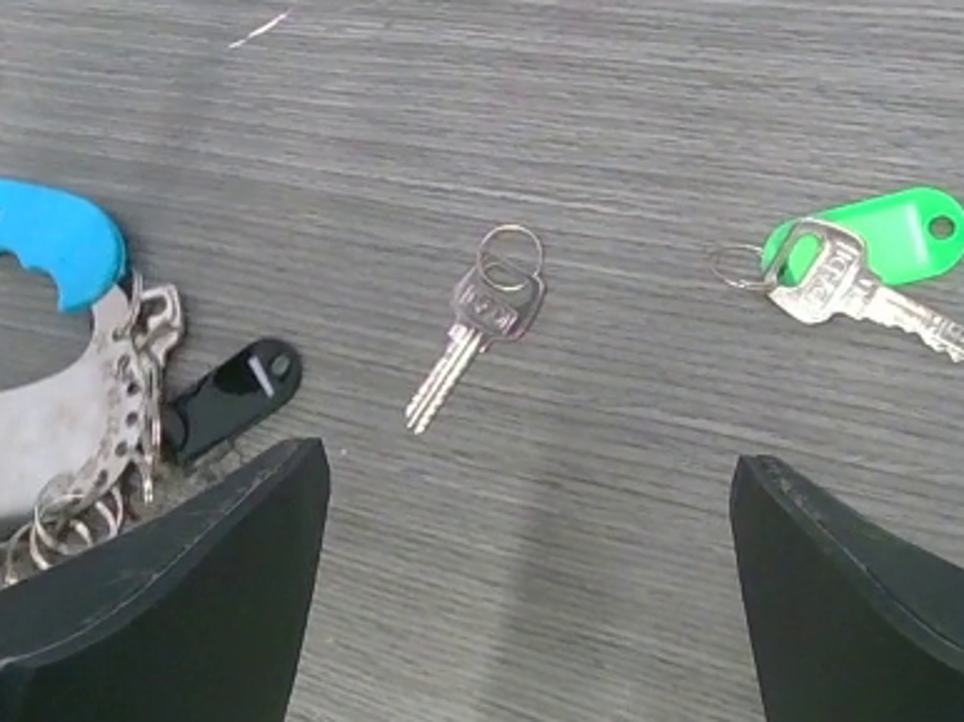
the light-blue grip lateral side - left
required lateral move for the silver key at pixel (840, 283) - right
